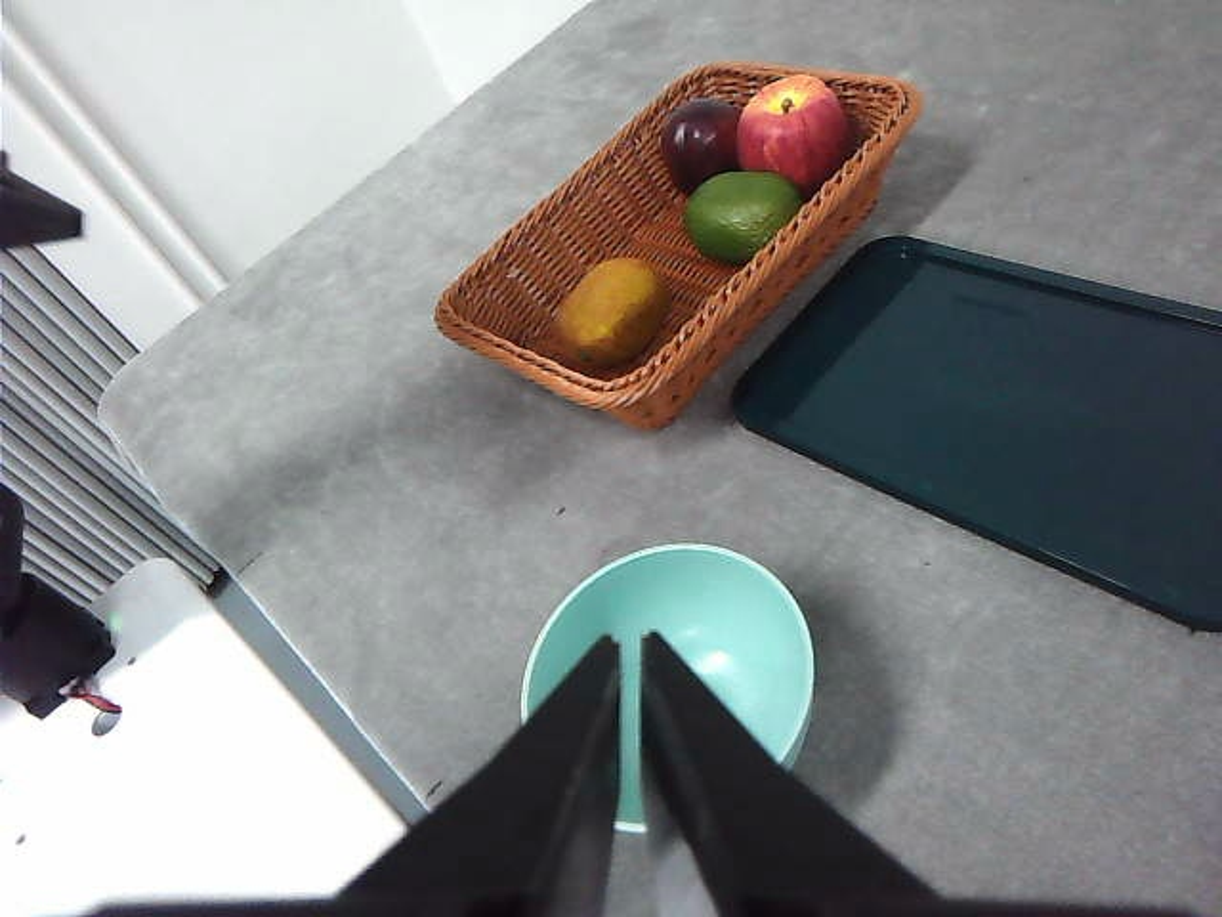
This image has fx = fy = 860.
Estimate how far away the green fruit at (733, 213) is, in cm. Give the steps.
Physical size ≈ 6.1 cm
Opposite edges: (699, 248), (773, 174)
Apparent size = √((773 − 699)² + (248 − 174)²) = 105 px
Depth = focal length × physical size ÷ apparent size = 860 × 6.1 ÷ 105 = 50.0 cm
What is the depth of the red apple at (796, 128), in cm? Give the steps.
Physical size ≈ 6.3 cm
Opposite edges: (777, 173), (818, 80)
Apparent size = √((818 − 777)² + (173 − 80)²) = 102 px
Depth = focal length × physical size ÷ apparent size = 860 × 6.3 ÷ 102 = 53.1 cm
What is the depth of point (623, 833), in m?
0.360
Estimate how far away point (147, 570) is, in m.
0.568
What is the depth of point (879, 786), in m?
0.339
